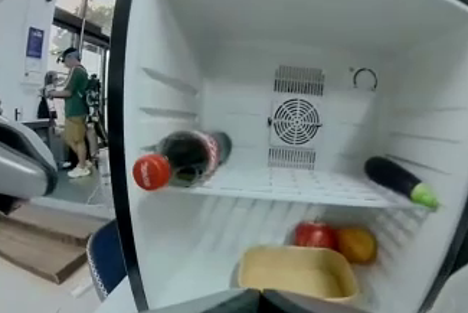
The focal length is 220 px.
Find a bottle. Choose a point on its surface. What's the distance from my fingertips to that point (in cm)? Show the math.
Where the fingertips would meet: pixel (249, 285), depth: about 10.7 cm
Bottle: pixel (185, 159), depth: about 22.5 cm
Ahead = object depth - fingertip depth = 22.5 - 10.7 = 11.8 cm
Right of the fingertips: about -7.7 cm
Down from the fingertips: about -7.8 cm
Total distance = sqrt(ahead^2 + right^2 + down^2) = sqrt(11.8^2 + (-7.7)^2 + (-7.8)^2) = 16.1 cm
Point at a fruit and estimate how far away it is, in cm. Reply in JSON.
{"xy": [357, 245], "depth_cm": 37.7}
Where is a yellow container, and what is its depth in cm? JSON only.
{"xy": [310, 271], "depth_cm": 36.2}
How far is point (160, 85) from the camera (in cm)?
22.6
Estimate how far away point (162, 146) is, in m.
0.218
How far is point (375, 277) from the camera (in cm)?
35.8
